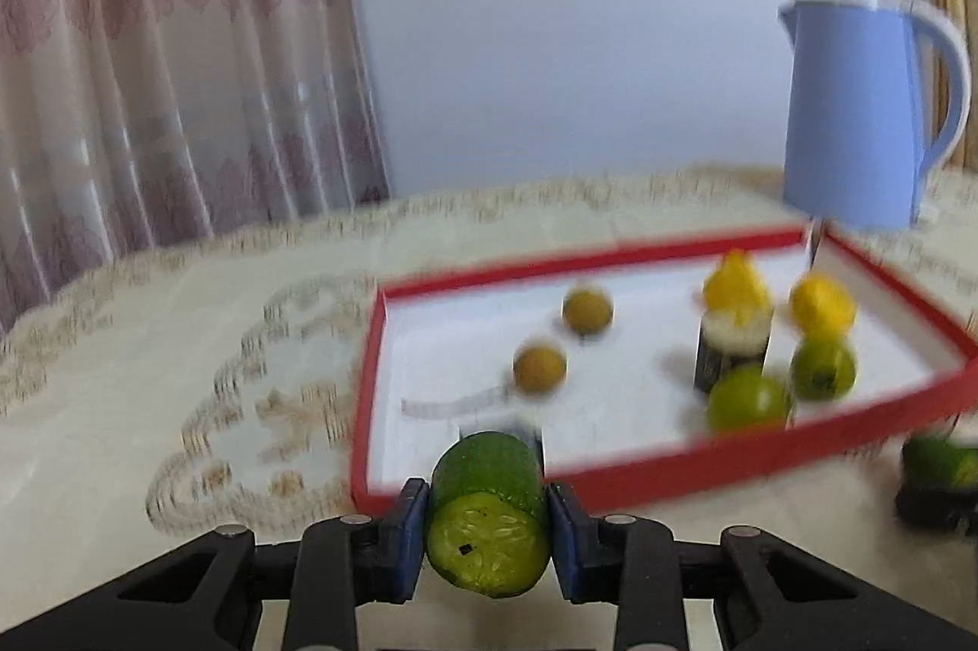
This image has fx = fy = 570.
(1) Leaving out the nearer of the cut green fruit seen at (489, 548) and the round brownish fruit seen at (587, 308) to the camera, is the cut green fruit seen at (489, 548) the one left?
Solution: no
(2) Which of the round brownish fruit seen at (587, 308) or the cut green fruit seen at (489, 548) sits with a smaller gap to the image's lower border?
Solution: the cut green fruit
